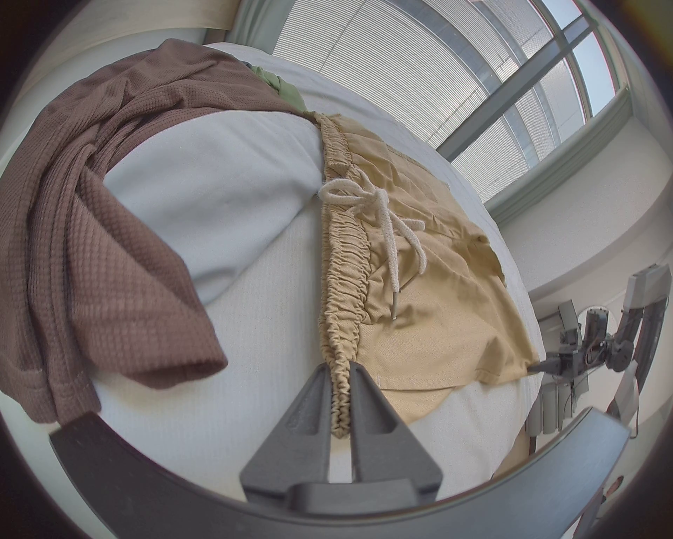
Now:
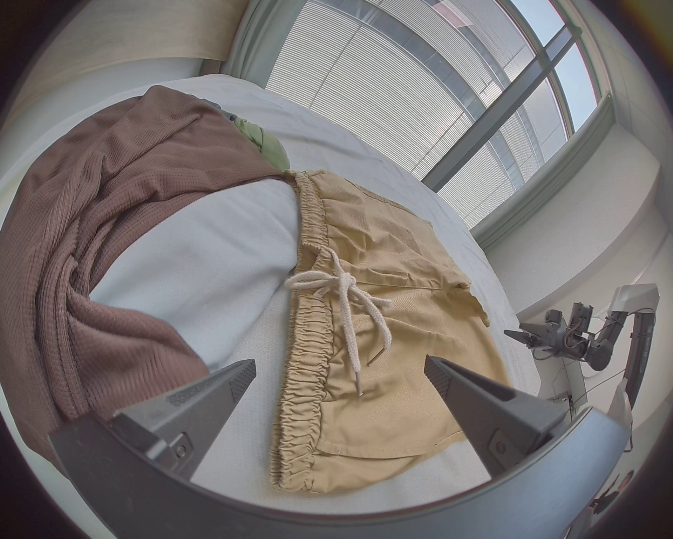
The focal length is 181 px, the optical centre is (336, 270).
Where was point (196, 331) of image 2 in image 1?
[213, 231]
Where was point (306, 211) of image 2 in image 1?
[329, 139]
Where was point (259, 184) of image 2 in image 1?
[281, 114]
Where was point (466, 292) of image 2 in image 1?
[486, 246]
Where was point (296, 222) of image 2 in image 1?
[318, 150]
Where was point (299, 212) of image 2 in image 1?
[321, 141]
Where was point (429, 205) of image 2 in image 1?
[444, 170]
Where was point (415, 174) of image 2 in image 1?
[428, 144]
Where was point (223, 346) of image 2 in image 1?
[242, 253]
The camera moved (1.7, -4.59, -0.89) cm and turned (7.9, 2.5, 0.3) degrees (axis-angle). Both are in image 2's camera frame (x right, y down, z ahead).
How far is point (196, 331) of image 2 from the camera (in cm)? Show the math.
Match in image 1: (213, 231)
Lens distortion: too large to triangulate
Estimated depth ≈ 8.9 cm
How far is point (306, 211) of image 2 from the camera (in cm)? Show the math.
Match in image 1: (329, 139)
Lens distortion: too large to triangulate
Estimated depth ≈ 19.3 cm
